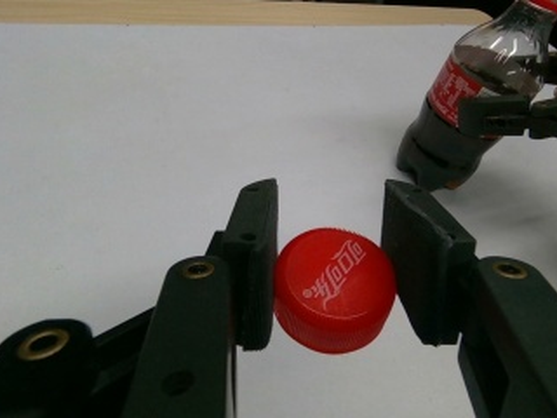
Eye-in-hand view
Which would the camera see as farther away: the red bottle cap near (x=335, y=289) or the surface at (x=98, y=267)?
That's the surface at (x=98, y=267).
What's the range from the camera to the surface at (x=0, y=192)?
Its depth is about 0.227 m.
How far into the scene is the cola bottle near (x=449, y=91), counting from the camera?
Close to 0.246 m.
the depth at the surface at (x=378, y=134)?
The depth is 0.327 m.
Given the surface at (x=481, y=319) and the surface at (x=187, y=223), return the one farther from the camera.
The surface at (x=187, y=223).
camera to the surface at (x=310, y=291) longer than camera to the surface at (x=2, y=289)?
no
